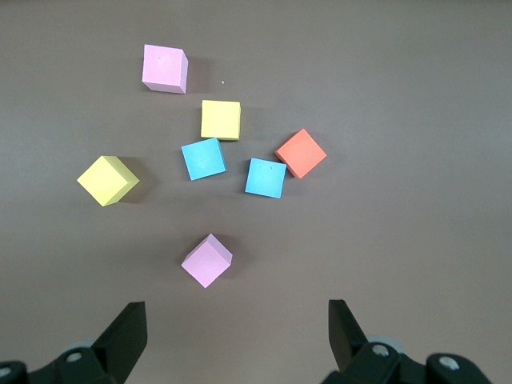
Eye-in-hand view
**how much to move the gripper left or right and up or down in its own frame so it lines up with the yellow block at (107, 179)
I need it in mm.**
237 mm to the left and 41 mm up

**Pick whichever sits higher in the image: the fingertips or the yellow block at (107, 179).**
The yellow block at (107, 179)

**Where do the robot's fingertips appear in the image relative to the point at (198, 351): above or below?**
Above

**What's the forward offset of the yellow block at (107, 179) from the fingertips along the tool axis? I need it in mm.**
About 361 mm

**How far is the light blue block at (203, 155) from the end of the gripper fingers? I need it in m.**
About 0.384 m

